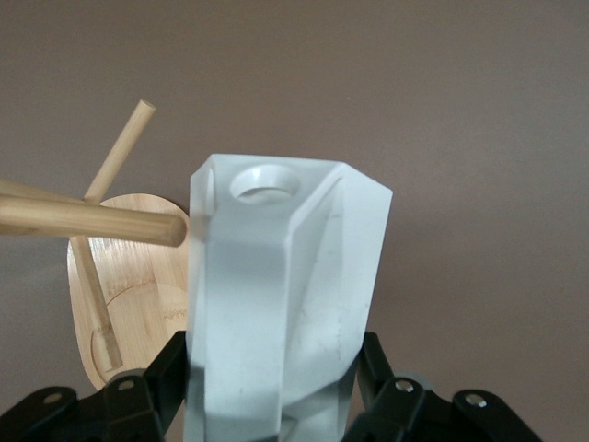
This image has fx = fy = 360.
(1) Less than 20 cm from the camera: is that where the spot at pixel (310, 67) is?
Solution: no
